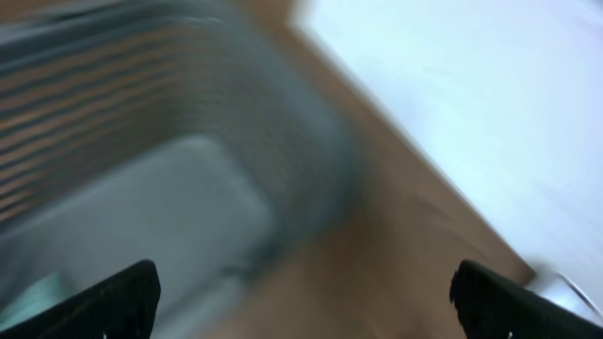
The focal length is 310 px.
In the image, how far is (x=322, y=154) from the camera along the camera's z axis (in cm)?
30.8

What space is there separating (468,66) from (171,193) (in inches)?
20.74

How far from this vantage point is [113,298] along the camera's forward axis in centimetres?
7.7

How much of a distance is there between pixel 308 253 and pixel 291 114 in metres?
0.284

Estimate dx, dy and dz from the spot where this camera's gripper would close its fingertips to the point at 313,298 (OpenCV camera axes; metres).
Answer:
(0.016, 0.172, 0.396)

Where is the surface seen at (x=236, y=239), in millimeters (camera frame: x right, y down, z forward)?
(-103, 107, 470)

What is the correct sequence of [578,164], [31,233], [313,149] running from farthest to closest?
[578,164], [31,233], [313,149]

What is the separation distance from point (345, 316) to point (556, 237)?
1.327 ft

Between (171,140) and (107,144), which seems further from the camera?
(171,140)

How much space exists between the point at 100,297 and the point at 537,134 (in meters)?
0.591

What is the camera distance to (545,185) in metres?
0.511

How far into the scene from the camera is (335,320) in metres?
0.485

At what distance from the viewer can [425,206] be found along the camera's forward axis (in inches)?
24.45

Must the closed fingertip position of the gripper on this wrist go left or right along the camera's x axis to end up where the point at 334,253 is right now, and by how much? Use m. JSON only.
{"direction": "right", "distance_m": 0.053}

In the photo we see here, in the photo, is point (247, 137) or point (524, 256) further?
point (524, 256)

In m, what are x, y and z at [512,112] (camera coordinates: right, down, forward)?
(0.337, -0.093, 0.492)

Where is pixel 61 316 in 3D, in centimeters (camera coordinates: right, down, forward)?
(-5.2, 3.1, 6.5)

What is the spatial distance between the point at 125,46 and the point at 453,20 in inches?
18.69

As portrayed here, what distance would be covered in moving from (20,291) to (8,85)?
0.263 m

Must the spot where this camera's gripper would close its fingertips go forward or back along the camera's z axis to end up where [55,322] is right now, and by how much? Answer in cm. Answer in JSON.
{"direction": "back", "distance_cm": 3.3}

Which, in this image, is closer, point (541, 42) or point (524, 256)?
point (541, 42)

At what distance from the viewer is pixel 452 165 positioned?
0.628 metres

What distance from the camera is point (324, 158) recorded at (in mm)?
305

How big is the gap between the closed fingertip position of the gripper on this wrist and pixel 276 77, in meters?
0.254

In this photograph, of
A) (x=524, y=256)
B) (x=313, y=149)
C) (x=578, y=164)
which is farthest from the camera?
(x=524, y=256)

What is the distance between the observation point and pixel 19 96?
0.296 meters

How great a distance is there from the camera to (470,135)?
56.5 cm
